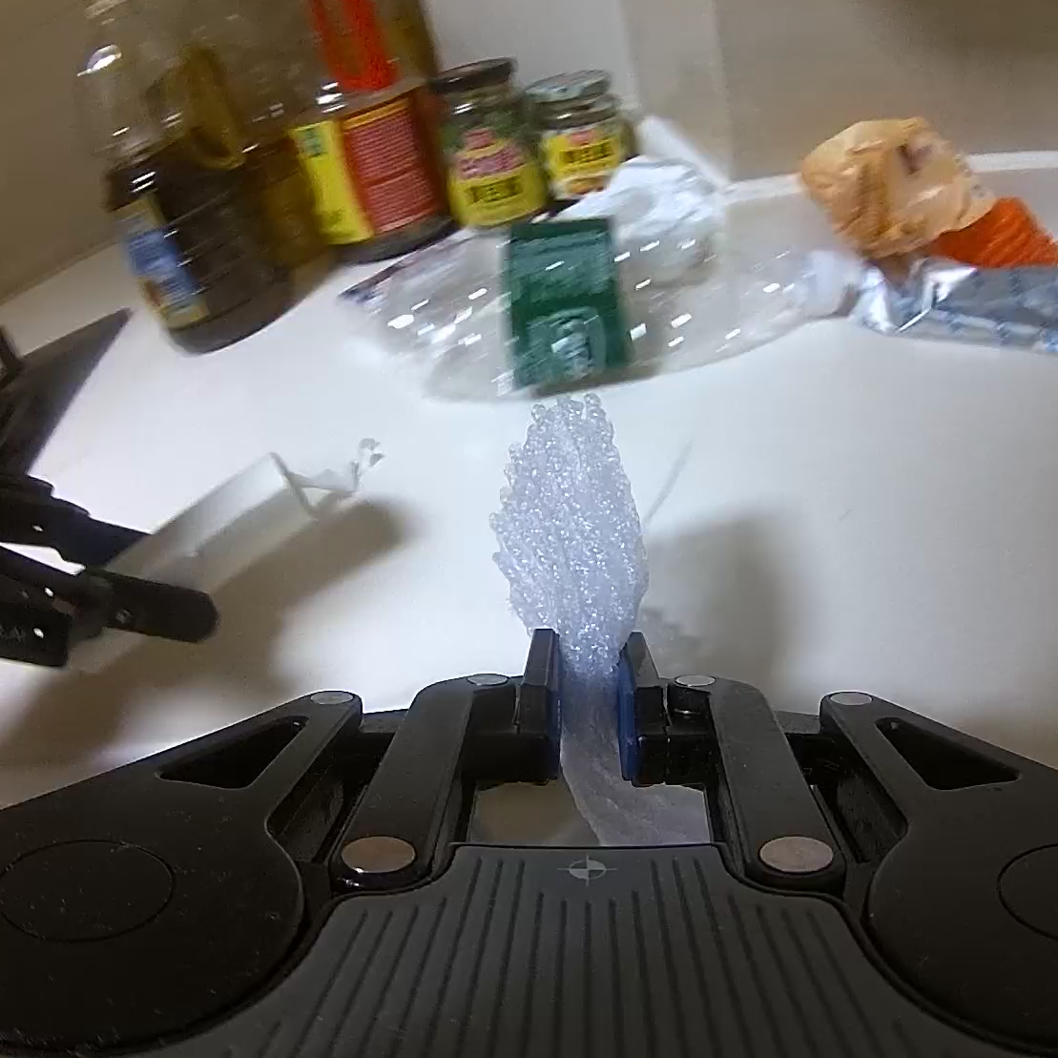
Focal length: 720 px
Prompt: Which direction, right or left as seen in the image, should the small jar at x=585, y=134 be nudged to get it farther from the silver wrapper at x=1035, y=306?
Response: Left

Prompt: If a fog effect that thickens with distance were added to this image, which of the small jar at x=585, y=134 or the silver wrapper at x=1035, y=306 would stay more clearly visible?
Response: The silver wrapper

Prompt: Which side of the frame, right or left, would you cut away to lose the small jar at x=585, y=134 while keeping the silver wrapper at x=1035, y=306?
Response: Left

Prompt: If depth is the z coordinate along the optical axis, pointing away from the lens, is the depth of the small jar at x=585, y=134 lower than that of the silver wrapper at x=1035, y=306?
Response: No

